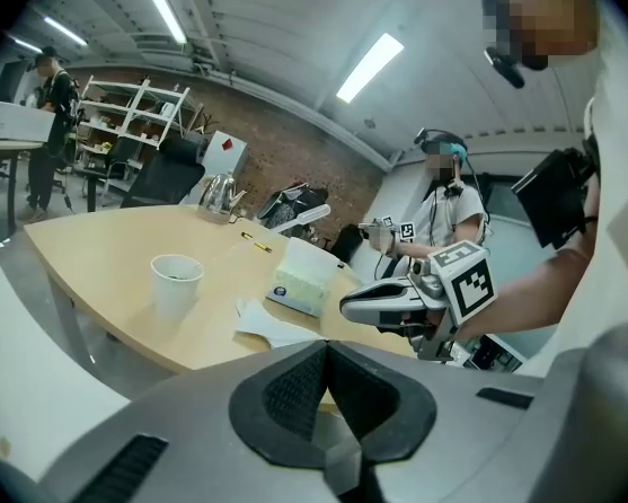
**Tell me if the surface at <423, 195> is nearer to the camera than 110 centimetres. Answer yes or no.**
No

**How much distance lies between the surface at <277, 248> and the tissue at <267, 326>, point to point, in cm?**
51.8 centimetres

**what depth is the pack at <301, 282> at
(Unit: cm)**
Roughly 37.2 centimetres from the viewpoint.

